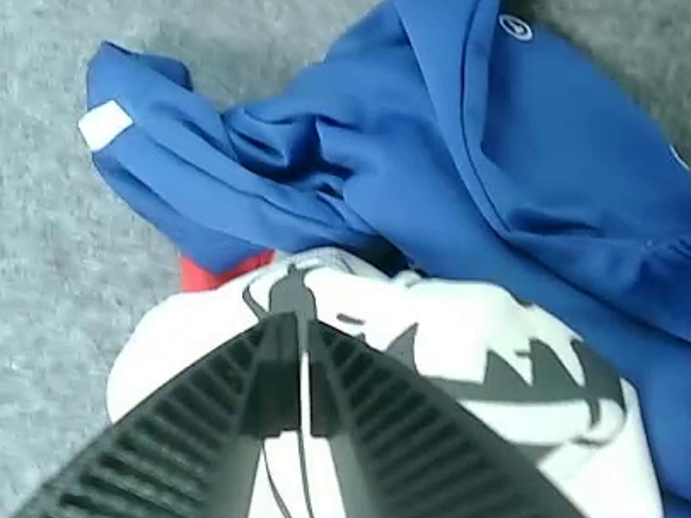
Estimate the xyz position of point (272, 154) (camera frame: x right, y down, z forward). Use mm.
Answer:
(-24, -35, 253)

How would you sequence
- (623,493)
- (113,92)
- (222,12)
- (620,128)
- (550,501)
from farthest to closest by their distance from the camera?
(222,12) > (113,92) > (620,128) > (623,493) > (550,501)

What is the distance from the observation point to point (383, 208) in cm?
23.0

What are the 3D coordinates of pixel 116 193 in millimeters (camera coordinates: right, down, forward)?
(-95, -27, 320)

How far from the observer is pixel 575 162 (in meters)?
0.23

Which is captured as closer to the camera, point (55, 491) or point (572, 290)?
point (55, 491)

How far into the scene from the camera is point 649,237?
229 mm

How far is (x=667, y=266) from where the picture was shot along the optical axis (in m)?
0.21

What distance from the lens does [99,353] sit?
0.32 m

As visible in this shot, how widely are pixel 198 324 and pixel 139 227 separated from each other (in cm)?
9.0

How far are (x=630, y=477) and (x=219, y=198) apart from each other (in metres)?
0.14

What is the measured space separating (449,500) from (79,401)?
0.875 ft

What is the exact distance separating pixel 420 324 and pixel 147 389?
0.11 meters

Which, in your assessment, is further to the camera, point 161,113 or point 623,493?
point 161,113

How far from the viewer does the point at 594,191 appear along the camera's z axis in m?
0.23

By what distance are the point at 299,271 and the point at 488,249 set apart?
0.05m

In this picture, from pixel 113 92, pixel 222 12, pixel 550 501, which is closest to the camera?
pixel 550 501

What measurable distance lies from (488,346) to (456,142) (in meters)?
0.07

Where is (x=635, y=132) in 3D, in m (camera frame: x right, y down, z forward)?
(0.090, -0.039, 0.238)

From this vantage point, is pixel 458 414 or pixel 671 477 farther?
pixel 671 477

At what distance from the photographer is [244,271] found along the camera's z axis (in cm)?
29.1

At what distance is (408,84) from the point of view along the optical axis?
24.1 centimetres

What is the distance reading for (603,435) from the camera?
0.18 m
